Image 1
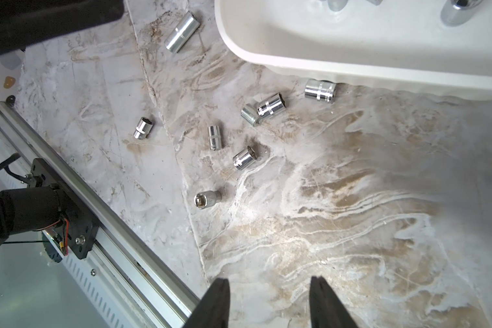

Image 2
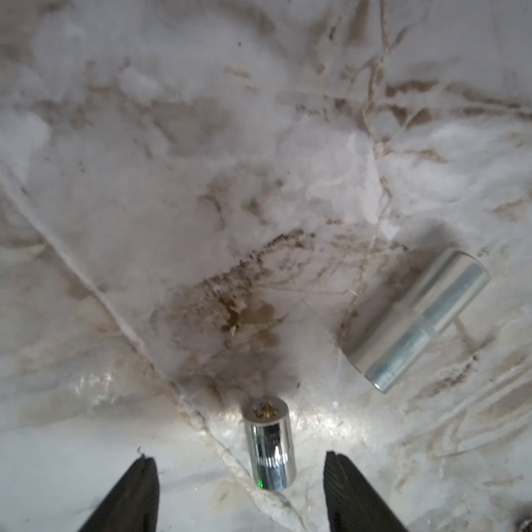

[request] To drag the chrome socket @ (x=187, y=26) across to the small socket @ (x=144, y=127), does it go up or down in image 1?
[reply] down
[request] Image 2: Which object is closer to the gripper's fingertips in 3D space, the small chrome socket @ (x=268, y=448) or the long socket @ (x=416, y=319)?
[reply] the small chrome socket
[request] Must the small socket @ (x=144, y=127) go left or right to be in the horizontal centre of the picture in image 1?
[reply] right
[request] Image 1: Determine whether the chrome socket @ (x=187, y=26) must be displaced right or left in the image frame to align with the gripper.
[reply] right
